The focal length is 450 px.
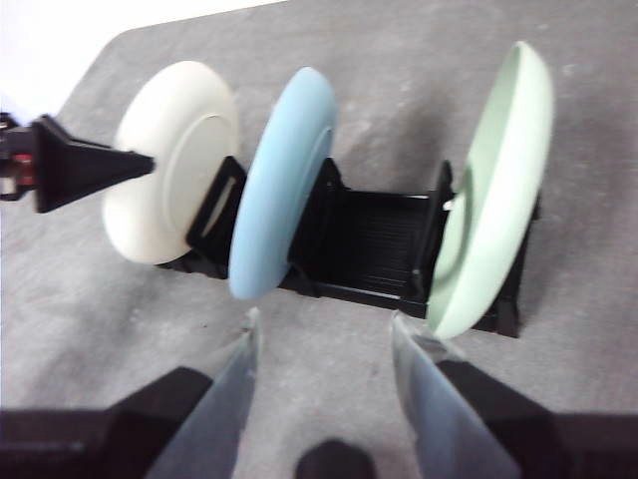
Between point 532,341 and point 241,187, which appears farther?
point 241,187

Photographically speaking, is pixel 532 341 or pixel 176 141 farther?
pixel 176 141

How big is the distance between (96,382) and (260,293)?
269 mm

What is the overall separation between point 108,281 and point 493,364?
0.461 meters

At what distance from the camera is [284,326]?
0.435 meters

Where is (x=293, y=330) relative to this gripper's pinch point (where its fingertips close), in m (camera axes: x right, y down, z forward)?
(-0.032, 0.063, 0.295)

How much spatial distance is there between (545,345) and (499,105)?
181 millimetres

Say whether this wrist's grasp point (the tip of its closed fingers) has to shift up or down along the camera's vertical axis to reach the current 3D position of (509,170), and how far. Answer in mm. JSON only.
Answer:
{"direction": "up", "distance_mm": 58}

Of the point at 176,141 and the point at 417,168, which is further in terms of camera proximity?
the point at 417,168

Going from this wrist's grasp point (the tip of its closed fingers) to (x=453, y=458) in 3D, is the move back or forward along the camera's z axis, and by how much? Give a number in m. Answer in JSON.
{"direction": "back", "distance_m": 0.046}

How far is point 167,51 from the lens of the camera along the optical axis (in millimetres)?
803

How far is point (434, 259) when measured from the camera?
1.214ft

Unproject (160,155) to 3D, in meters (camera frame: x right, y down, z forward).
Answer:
(-0.134, -0.067, 0.364)

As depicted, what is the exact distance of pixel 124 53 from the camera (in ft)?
2.866

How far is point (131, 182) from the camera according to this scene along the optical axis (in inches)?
13.99

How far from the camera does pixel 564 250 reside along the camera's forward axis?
365 mm

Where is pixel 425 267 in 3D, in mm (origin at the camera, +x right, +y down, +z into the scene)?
(76, 23, 345)

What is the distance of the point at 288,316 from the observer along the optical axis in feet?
1.441

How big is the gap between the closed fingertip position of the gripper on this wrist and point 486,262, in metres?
0.122

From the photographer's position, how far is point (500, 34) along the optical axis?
0.509m

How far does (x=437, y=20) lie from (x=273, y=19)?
0.922 feet

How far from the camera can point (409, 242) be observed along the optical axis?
41.8cm

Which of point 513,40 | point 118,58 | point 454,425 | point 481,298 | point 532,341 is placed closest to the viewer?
point 454,425

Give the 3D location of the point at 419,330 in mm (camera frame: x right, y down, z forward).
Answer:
(24, 24, 116)

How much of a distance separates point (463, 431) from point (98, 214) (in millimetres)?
667

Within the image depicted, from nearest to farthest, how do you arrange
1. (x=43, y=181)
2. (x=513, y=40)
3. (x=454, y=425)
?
(x=454, y=425) < (x=43, y=181) < (x=513, y=40)

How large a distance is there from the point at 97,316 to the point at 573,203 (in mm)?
526
